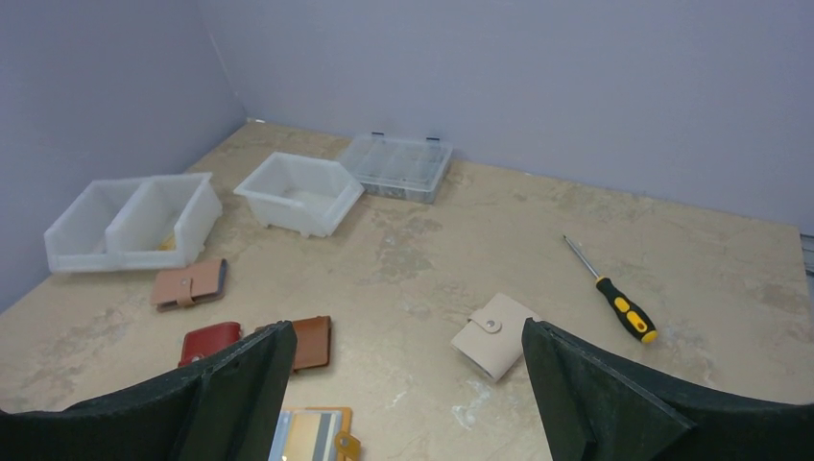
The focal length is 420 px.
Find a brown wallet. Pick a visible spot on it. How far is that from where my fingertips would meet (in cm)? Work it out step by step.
Where the fingertips would meet: pixel (407, 338), depth ≈ 14.6 cm
Brown wallet: pixel (190, 285), depth ≈ 64.0 cm
Forward = object depth − fingertip depth = 64.0 − 14.6 = 49.4 cm
Right of the fingertips ≈ -34.4 cm
Down from the fingertips ≈ 4.2 cm
Straight-line distance = √(forward² + right² + down²) = √(49.4² + (-34.4)² + 4.2²) = 60.3 cm
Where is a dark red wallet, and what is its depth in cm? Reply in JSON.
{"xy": [207, 340], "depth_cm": 56.9}
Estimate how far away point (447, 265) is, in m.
0.639
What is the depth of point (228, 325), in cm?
58.4
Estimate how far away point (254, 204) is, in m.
0.710
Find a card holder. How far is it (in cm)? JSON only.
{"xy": [487, 340], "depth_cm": 51.9}
